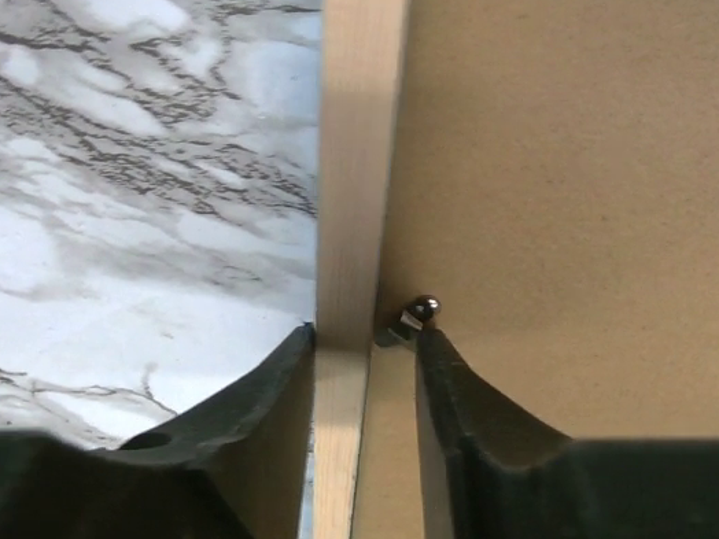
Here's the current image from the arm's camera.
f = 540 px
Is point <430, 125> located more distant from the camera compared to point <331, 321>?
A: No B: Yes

A

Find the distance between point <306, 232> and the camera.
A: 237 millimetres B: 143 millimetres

B

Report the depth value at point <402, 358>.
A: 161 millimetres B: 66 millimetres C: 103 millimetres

A

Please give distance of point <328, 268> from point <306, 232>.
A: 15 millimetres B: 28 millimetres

A

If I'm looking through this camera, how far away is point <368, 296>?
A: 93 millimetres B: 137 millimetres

B

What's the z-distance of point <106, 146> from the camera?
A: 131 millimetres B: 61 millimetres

A

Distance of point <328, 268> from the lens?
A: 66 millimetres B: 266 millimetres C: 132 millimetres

C

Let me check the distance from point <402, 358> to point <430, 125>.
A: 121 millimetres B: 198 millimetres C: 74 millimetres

C

